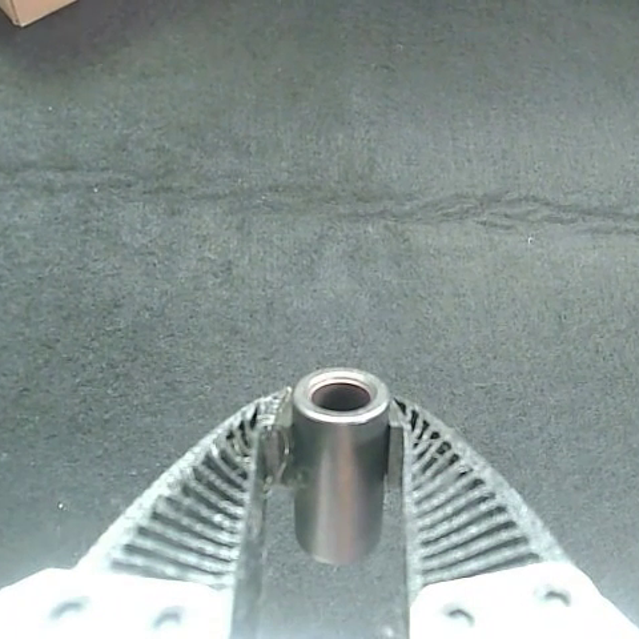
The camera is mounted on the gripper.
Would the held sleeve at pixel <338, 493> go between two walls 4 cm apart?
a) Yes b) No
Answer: a) Yes
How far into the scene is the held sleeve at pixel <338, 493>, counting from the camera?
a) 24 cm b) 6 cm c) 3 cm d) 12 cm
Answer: d) 12 cm
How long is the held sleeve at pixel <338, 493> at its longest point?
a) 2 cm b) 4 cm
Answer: b) 4 cm
